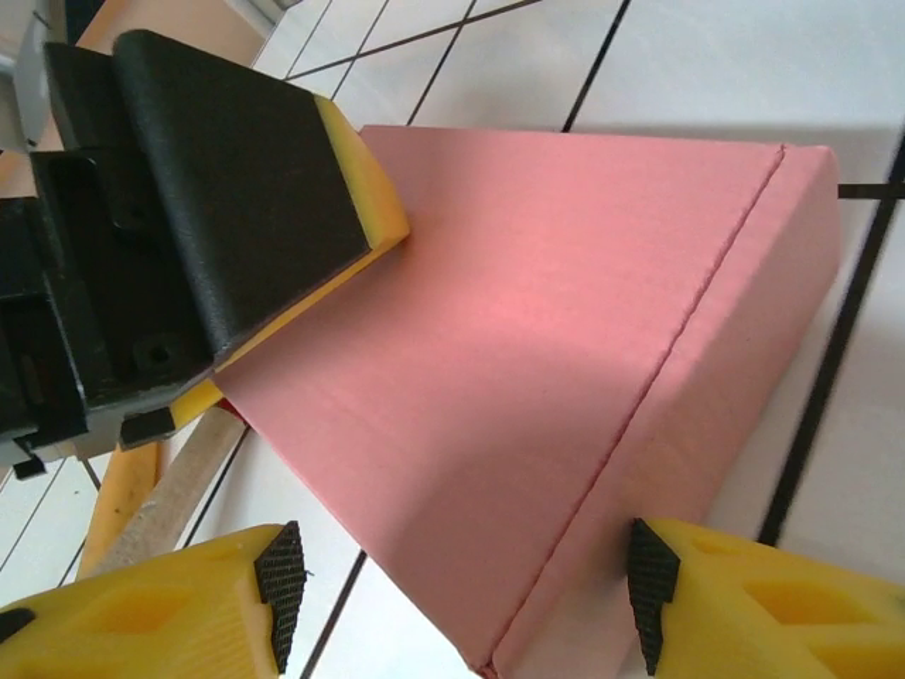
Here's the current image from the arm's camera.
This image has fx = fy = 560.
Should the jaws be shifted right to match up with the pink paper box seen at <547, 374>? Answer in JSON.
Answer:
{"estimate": true}
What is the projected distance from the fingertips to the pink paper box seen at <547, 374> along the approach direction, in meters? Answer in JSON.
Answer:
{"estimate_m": 0.022}
